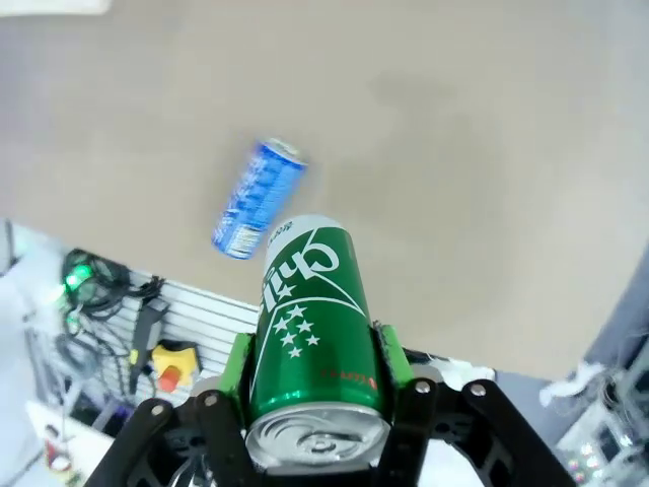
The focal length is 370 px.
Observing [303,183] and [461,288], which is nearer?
[303,183]

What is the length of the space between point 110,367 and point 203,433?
2.683 ft

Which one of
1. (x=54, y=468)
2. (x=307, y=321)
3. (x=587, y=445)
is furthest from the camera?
(x=587, y=445)

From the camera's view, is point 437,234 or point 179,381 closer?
point 437,234

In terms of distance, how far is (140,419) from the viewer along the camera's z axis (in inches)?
3.64

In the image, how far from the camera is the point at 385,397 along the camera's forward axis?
0.11 metres

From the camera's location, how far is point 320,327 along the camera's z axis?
0.406 feet

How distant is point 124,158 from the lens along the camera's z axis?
16.01 inches

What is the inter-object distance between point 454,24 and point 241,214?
31.2cm

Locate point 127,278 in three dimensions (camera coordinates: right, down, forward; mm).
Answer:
(-377, 53, 635)

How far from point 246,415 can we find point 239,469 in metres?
0.03

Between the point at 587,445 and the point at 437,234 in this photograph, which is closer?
the point at 437,234

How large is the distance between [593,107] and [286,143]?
1.273 feet

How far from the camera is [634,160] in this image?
364mm

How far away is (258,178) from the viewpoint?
1.183 ft

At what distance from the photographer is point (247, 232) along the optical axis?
0.39 m

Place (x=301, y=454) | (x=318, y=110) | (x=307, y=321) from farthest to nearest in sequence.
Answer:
(x=318, y=110) → (x=307, y=321) → (x=301, y=454)

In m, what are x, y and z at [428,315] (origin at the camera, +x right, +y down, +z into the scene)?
(0.141, 0.086, 0.471)

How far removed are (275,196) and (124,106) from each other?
0.752 feet

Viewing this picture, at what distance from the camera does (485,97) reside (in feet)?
1.17

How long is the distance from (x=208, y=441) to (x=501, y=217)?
0.42m

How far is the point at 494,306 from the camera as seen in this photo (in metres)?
0.46

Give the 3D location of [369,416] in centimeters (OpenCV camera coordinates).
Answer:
(1.3, 4.8, 9.8)
